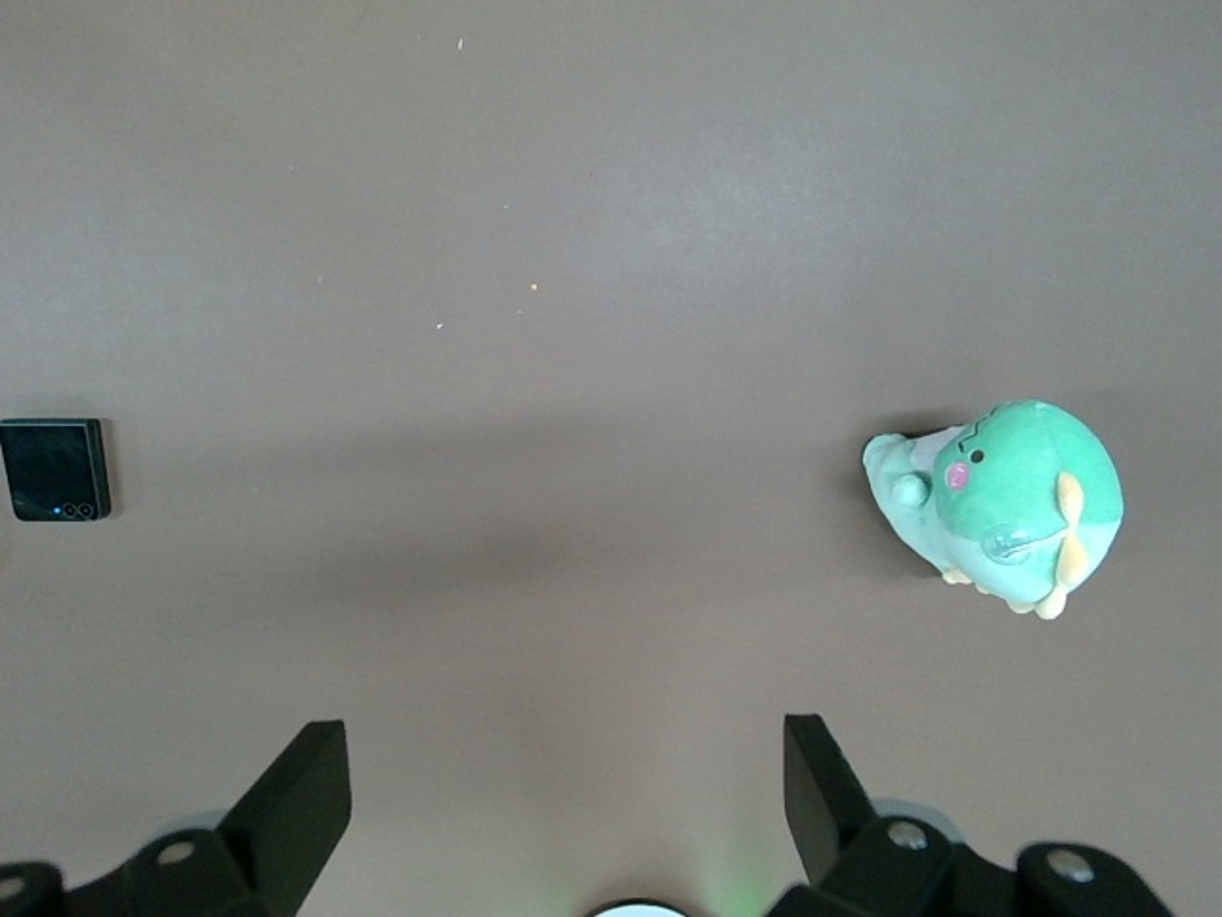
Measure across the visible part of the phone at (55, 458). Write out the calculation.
Real size ≈ 8.5 cm
Edges: (55, 419), (55, 520)
Size in the image = 520 - 419 = 101 px
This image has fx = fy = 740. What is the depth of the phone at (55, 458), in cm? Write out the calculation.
Distance = focal length · real size / size in the image = 740 · 8.5 / 101 = 62.3 cm
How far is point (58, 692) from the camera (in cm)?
64.7
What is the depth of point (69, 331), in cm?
57.9
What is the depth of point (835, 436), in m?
0.59
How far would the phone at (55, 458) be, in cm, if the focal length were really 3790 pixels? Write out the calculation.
Distance = focal length · real size / size in the image = 3790 · 8.5 / 101 = 319.0 cm
